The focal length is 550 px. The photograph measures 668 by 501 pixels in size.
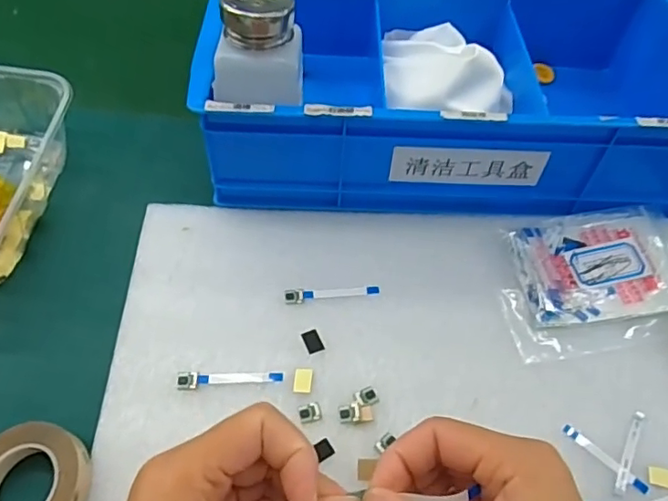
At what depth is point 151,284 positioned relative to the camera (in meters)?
0.351

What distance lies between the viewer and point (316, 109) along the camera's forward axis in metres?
0.325

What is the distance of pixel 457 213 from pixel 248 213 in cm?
14.8

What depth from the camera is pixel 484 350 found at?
1.090 ft

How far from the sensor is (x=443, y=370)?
32.7 cm

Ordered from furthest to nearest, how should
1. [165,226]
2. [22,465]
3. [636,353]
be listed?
[165,226], [636,353], [22,465]

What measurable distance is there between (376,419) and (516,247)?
0.496 feet

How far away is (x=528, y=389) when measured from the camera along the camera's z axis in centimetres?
31.9

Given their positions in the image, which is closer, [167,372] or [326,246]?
[167,372]

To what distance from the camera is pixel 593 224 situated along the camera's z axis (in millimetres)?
381

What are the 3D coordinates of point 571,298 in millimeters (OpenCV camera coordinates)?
(151, 31, 348)

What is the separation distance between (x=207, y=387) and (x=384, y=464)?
0.125 meters

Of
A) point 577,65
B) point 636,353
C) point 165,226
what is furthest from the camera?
point 577,65

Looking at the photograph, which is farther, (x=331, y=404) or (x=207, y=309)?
(x=207, y=309)

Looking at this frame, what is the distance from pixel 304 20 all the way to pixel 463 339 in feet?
0.980

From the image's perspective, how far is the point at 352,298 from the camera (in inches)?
13.84

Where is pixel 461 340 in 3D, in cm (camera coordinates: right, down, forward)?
(7.8, 5.5, 33.6)

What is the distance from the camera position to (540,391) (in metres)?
0.319

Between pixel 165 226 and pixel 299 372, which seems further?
pixel 165 226

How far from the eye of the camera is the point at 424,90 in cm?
40.3

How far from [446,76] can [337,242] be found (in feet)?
0.467

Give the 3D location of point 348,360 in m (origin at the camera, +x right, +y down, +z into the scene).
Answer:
(0.009, 0.065, 0.327)

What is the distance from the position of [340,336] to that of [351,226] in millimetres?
85
